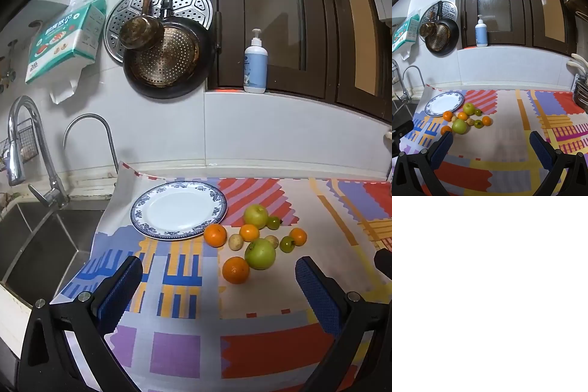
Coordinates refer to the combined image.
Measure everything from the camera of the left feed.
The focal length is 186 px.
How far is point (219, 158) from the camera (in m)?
0.507
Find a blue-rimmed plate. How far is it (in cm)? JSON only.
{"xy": [149, 228], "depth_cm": 34.9}
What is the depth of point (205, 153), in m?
0.499
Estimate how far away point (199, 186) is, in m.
0.487
